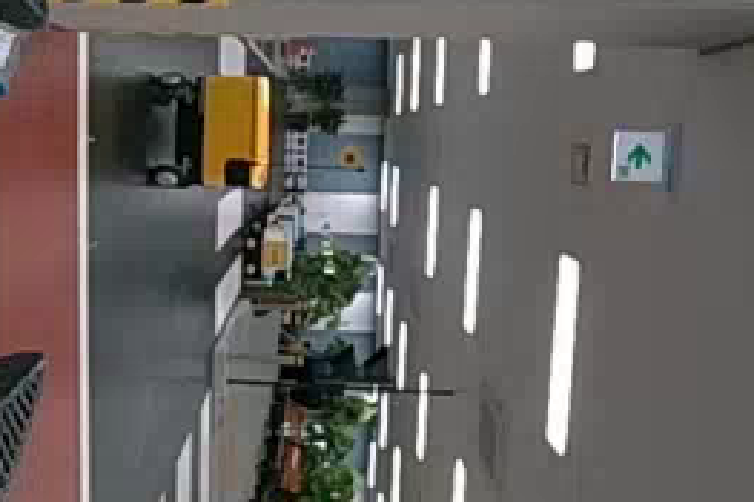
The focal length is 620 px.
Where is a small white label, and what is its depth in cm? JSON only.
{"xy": [637, 144], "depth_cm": 279.2}
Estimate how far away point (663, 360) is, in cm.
282.7
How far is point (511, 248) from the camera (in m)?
5.256
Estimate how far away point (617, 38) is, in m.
2.456
